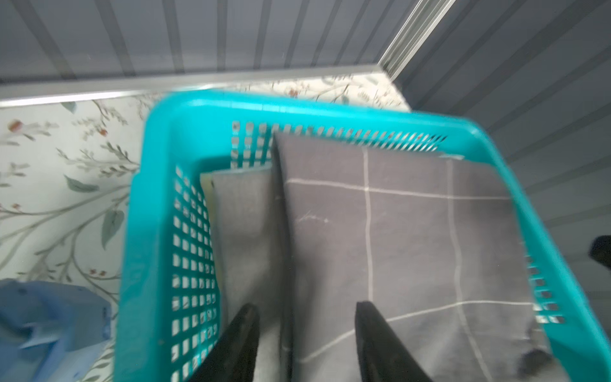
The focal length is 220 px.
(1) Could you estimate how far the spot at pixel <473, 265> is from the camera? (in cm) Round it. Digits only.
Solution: 19
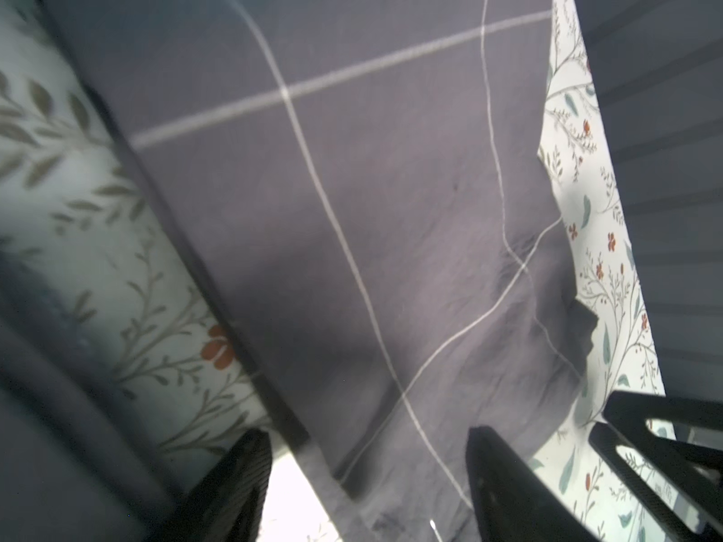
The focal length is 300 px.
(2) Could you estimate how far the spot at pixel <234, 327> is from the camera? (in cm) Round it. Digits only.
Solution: 10
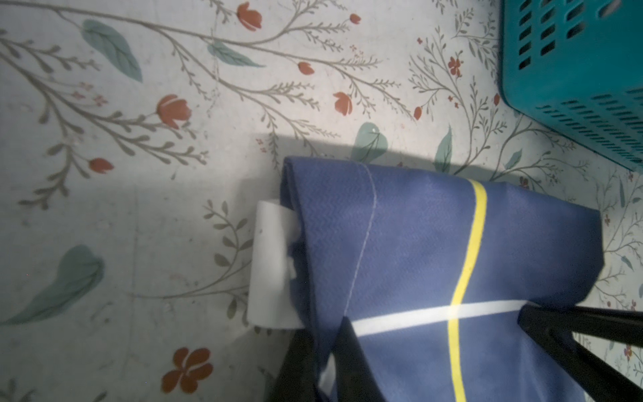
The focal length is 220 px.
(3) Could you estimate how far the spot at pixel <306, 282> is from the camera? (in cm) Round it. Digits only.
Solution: 8
